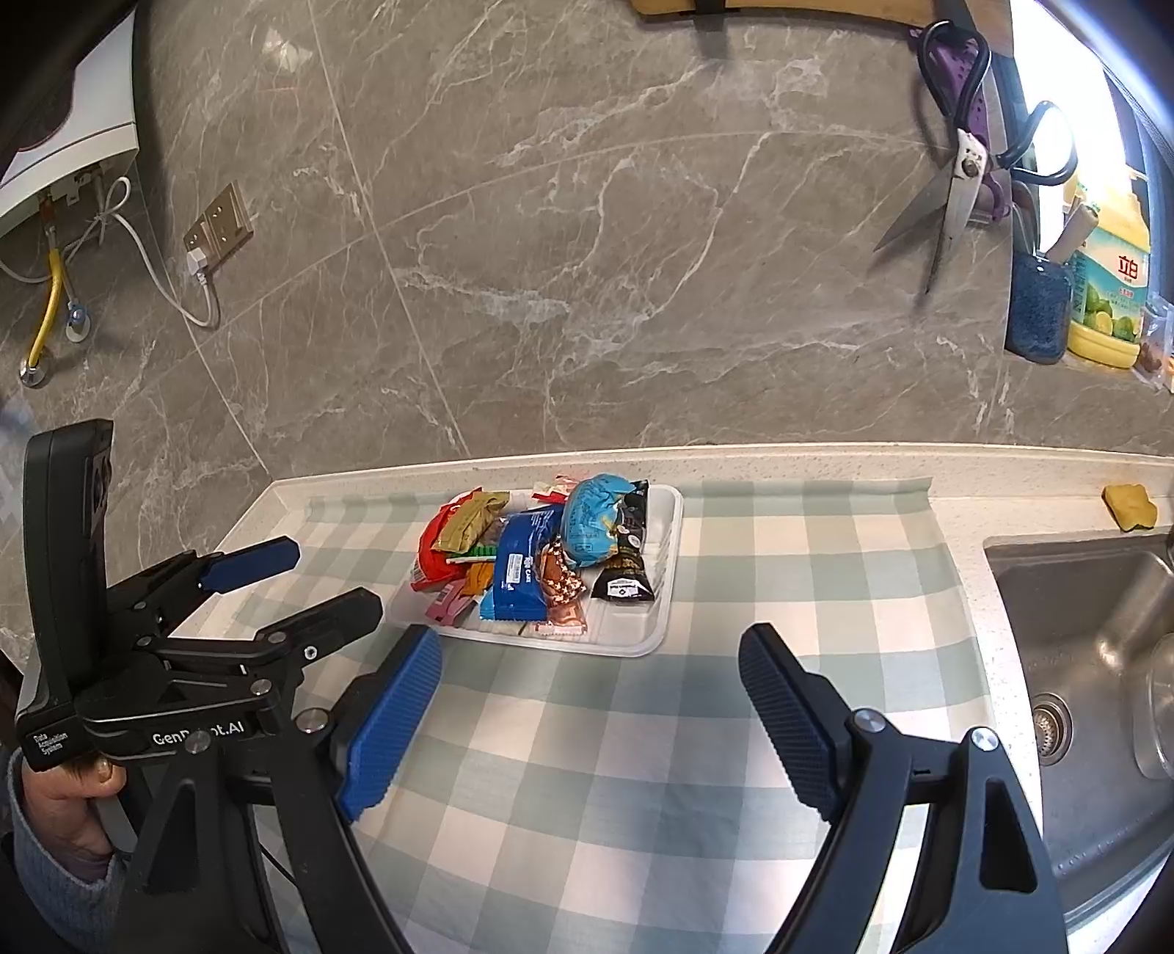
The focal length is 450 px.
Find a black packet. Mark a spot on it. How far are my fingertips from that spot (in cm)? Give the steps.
Where the fingertips would meet: at (593, 631), depth: about 12.9 cm
Black packet: at (621, 581), depth: about 38.6 cm
Forward = object depth - fingertip depth = 38.6 - 12.9 = 25.7 cm
Right of the fingertips: about 2.7 cm
Down from the fingertips: about 2.7 cm
Straight-line distance = sqrt(forward^2 + right^2 + down^2) = sqrt(25.7^2 + 2.7^2 + 2.7^2) = 26.0 cm
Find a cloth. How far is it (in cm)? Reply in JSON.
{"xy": [569, 803], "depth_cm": 27.2}
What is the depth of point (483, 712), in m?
0.344
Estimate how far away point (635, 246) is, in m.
0.331
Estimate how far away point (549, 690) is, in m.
0.349
